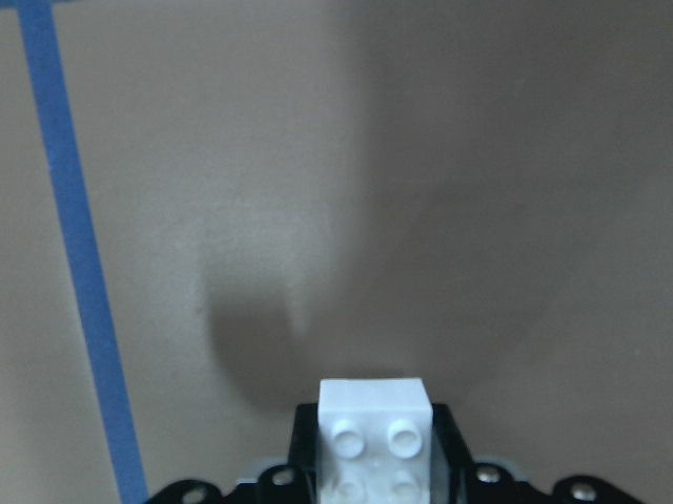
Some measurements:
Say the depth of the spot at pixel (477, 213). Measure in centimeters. 15.0
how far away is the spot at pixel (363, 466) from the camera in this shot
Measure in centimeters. 14.1
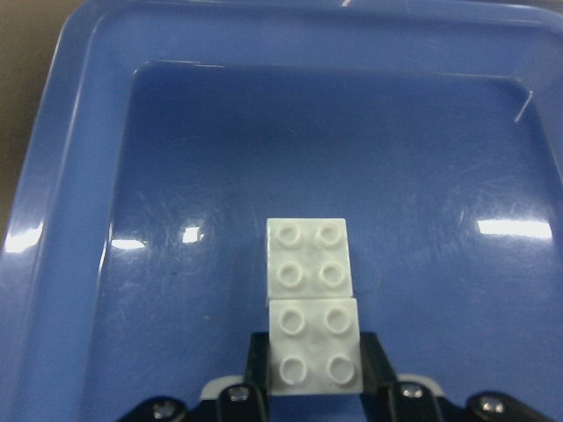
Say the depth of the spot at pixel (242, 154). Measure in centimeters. 19.7
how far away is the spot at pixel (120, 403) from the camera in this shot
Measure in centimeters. 14.9
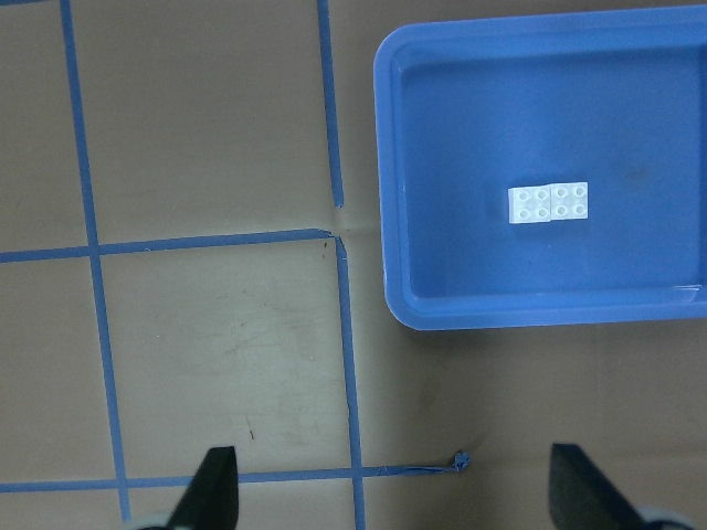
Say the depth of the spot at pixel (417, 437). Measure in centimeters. 50.4
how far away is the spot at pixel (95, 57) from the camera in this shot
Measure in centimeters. 47.9
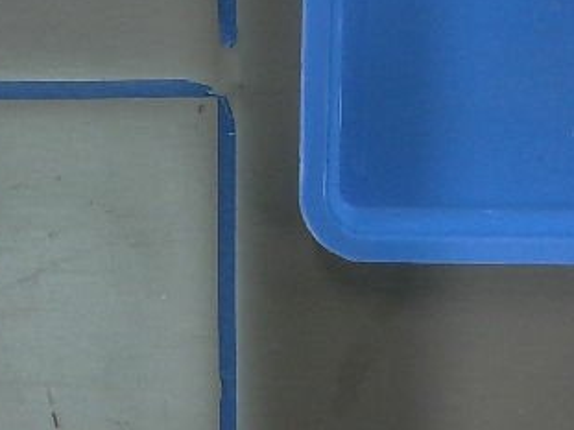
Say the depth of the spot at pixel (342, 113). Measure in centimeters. 48.3
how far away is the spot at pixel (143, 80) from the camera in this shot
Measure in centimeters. 47.4
